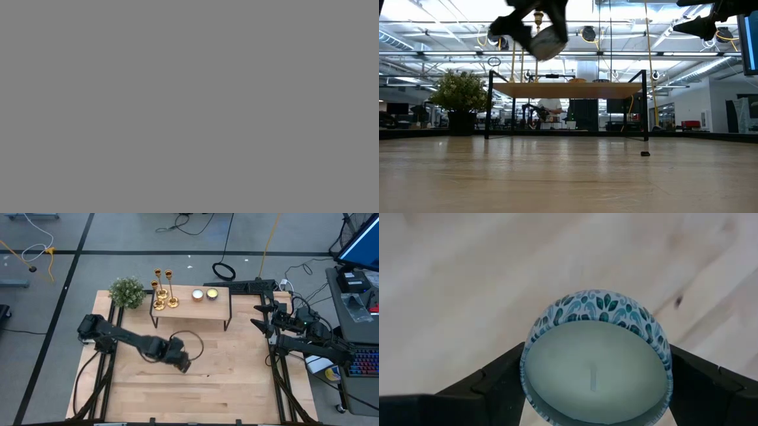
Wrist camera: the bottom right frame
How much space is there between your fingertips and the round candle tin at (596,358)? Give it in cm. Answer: 2.3 cm
